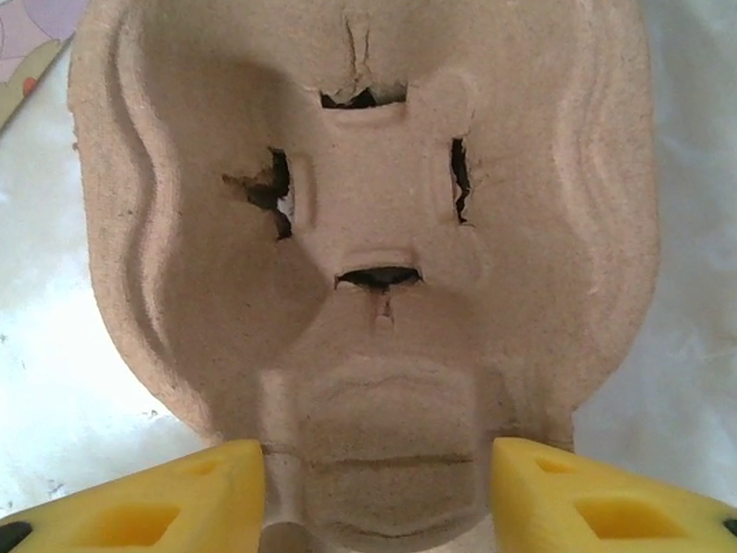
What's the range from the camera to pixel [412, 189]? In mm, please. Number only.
134
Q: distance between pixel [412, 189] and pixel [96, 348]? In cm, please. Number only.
12.3
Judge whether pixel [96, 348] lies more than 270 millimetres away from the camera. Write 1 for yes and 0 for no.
0
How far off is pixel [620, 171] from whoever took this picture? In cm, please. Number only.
9.4
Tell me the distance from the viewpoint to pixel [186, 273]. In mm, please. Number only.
105
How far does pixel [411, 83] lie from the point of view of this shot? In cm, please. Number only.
13.1
